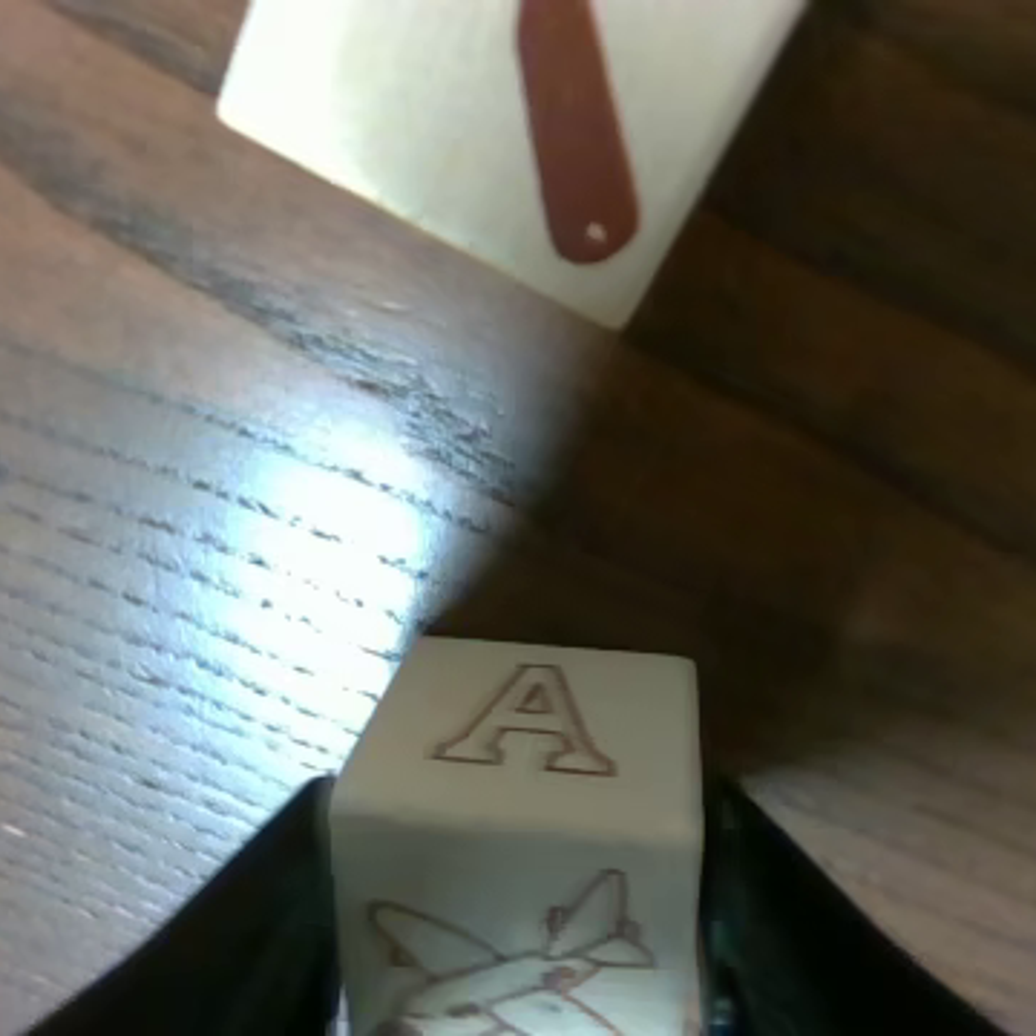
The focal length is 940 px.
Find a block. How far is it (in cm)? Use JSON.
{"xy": [519, 787], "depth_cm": 7.9}
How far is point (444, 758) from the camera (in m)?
0.08
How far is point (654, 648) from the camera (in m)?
0.10
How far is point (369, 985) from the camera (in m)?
0.08
